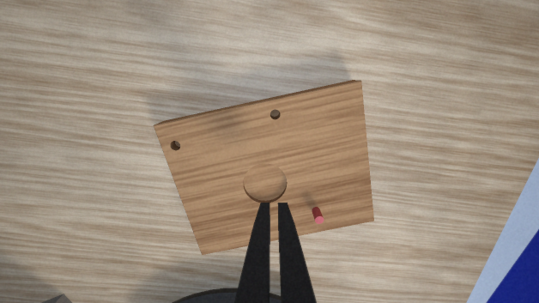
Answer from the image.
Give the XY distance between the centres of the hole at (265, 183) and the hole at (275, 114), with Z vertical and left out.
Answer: 4.5 centimetres
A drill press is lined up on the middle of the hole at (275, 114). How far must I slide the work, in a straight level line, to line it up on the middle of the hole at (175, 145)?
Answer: 6.3 centimetres
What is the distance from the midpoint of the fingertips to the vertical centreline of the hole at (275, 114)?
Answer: 4.5 centimetres
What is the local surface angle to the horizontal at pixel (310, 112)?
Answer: 0°
